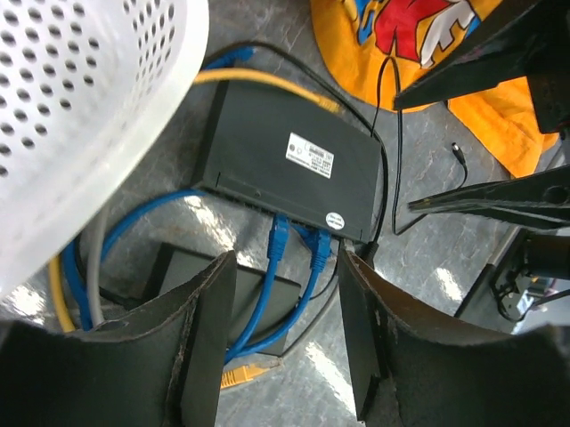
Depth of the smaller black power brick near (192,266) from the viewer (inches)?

9.0 inches

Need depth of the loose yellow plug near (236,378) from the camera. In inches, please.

8.2 inches

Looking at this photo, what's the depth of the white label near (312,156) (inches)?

11.1 inches

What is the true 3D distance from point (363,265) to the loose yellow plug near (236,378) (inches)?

5.1 inches

